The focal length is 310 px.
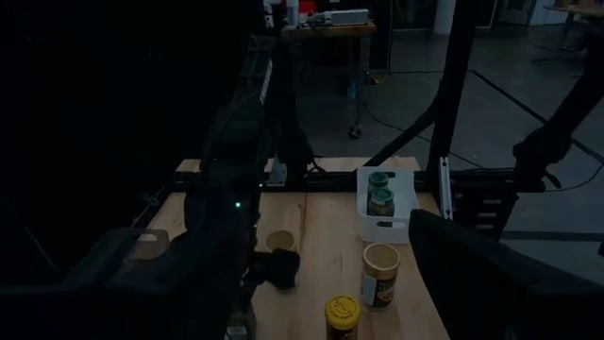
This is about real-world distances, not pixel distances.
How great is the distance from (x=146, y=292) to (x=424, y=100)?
3.761 meters

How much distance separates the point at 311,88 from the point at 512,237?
9.759ft

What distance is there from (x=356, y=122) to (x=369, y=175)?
7.451 ft

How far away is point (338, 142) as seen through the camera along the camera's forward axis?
268.5cm

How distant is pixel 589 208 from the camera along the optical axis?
1.752 m

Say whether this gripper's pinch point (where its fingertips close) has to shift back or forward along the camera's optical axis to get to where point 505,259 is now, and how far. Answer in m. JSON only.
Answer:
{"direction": "back", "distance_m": 0.041}

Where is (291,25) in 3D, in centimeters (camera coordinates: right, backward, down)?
(-10.7, -250.0, -121.5)

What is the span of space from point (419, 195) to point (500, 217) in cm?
23.5

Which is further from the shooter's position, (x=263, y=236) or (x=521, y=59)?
(x=521, y=59)

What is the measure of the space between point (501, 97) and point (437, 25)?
8.478 feet

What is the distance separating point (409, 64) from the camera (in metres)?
4.461

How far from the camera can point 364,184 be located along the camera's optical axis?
0.719 meters

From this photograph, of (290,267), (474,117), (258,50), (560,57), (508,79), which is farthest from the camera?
(560,57)

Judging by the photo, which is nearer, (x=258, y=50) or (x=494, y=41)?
(x=258, y=50)

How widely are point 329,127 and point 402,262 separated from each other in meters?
2.406

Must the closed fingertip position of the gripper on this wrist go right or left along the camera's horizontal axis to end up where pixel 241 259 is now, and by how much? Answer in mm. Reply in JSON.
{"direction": "left", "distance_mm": 30}

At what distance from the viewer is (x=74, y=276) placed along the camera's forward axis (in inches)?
20.88

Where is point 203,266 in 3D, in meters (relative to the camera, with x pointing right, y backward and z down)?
(-0.023, -0.069, 0.021)

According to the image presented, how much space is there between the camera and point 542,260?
1.470 meters

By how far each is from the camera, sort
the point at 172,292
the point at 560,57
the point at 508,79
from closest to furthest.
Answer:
the point at 172,292, the point at 508,79, the point at 560,57

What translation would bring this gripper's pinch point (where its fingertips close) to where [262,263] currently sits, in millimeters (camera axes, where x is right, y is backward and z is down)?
(-67, -310, 105)

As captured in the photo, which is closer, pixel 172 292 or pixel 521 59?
pixel 172 292

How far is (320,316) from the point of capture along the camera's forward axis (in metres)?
0.529

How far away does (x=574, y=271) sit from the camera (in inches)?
55.35

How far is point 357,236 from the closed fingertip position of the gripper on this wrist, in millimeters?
605

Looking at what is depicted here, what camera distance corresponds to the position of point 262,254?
430mm

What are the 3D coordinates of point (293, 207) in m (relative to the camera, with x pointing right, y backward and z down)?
(-0.026, -0.791, 0.089)
